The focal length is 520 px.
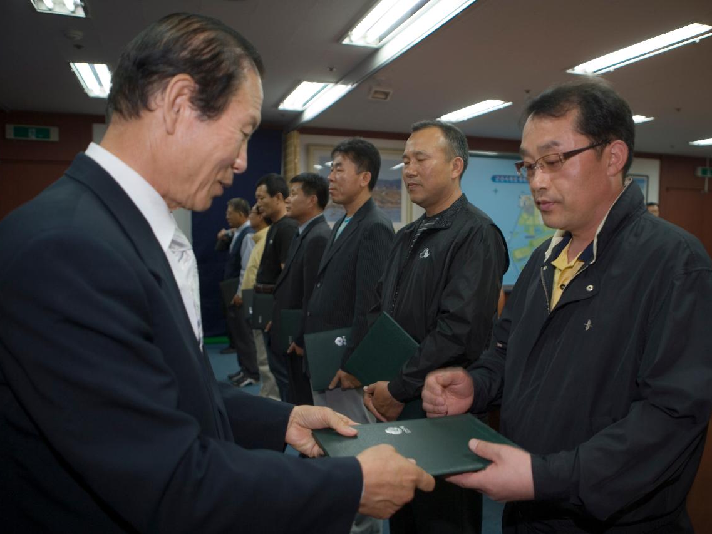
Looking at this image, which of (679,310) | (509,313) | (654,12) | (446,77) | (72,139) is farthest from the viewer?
(72,139)

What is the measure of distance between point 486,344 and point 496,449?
102cm

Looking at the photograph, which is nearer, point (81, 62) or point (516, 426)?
point (516, 426)

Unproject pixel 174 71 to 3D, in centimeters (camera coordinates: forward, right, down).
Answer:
(90, -31, -34)

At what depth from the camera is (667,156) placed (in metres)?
10.3

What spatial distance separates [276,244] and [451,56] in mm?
2403

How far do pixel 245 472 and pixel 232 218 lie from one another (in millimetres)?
6104

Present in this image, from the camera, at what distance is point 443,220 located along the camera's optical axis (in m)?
2.25

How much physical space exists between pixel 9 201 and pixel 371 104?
207 inches

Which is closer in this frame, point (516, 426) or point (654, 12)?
point (516, 426)

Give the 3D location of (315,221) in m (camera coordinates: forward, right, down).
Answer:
(3.75, -0.29, -0.33)

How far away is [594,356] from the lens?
3.84 feet

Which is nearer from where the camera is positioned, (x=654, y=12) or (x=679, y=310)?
(x=679, y=310)

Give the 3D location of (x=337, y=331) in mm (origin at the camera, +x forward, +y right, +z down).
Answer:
(2632, -95, 327)

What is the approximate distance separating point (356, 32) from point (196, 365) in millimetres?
4411

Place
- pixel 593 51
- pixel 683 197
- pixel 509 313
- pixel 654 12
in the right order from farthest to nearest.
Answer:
pixel 683 197
pixel 593 51
pixel 654 12
pixel 509 313

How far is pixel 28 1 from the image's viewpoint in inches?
152

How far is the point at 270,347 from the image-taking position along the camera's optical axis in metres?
3.90

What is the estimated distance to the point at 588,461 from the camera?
1.07 meters

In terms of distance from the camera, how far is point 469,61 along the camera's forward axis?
5022 millimetres

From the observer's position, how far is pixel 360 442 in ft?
3.91

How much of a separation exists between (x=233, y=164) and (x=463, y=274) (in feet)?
3.98

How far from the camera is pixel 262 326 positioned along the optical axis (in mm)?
4074
